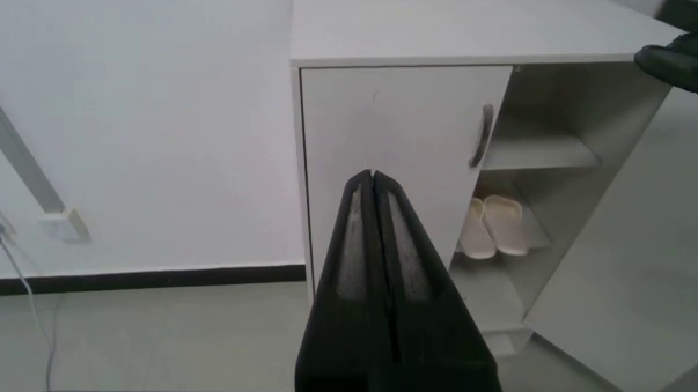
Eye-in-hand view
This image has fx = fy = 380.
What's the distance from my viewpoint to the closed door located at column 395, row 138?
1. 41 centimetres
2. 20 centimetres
1
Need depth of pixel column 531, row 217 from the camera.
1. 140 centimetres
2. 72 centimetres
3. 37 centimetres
2
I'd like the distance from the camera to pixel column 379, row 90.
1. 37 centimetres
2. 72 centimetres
1
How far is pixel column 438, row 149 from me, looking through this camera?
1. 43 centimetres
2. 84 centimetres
1
